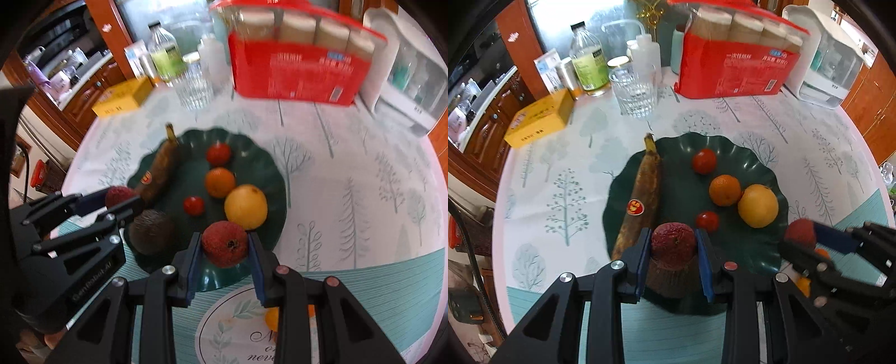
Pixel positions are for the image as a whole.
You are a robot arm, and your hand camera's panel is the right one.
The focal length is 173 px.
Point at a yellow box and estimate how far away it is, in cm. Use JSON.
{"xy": [541, 118], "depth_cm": 25.7}
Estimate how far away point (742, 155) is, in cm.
23.6
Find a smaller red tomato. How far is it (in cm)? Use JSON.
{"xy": [708, 221], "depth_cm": 18.8}
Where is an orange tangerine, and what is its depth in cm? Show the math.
Location: (724, 190)
Endpoints: (718, 175), (731, 205)
Size in pixels = sqrt((731 - 718)^2 + (205 - 175)^2) = 33 px
Actual size ≈ 3.9 cm
Depth = focal length * actual size / size in pixels = 173 * 3.9 / 33 = 20.4 cm
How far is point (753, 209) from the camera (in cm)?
17.7
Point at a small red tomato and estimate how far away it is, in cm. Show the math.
Location: (704, 160)
Endpoints: (691, 161), (716, 161)
Size in pixels = 716 - 691 = 25 px
Actual size ≈ 3.5 cm
Depth = focal length * actual size / size in pixels = 173 * 3.5 / 25 = 24.2 cm
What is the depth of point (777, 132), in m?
0.283
